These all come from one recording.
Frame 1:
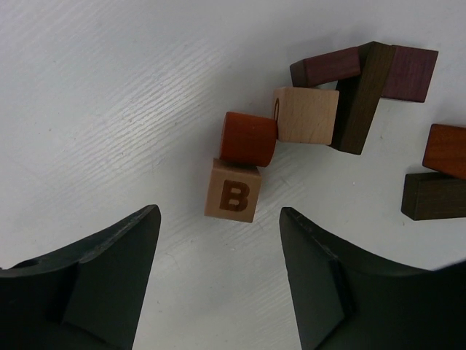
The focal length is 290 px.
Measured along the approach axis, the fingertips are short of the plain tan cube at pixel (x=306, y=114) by 4.3 cm.
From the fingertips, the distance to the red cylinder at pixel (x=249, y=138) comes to 4.3 cm.
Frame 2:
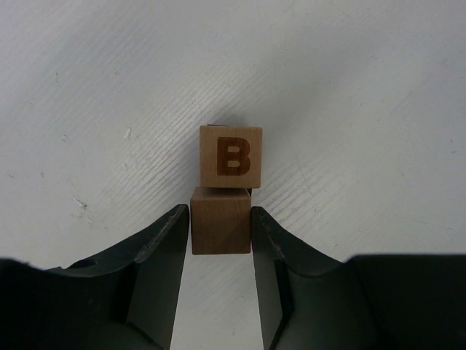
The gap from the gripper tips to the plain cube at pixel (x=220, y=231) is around 1.3 cm.
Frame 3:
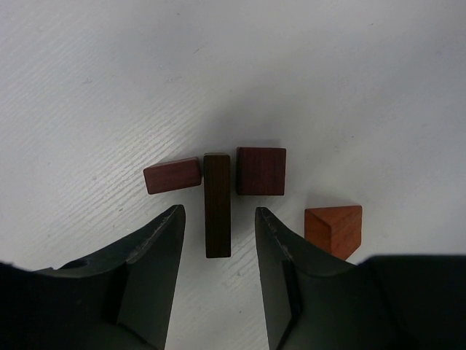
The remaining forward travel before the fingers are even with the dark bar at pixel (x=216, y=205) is 0.7 cm.
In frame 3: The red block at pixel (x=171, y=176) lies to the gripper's left.
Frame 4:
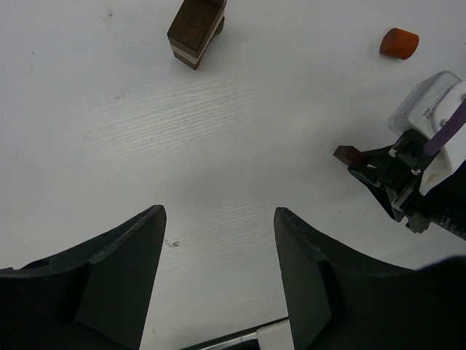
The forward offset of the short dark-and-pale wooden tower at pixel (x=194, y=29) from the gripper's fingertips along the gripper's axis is 16.9 cm.
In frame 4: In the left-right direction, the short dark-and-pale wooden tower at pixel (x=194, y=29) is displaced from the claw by 2.6 cm left.
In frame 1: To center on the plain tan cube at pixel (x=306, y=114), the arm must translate right.
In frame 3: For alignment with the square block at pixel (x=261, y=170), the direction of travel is right.
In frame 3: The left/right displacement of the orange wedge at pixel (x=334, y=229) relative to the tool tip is 6.4 cm right.
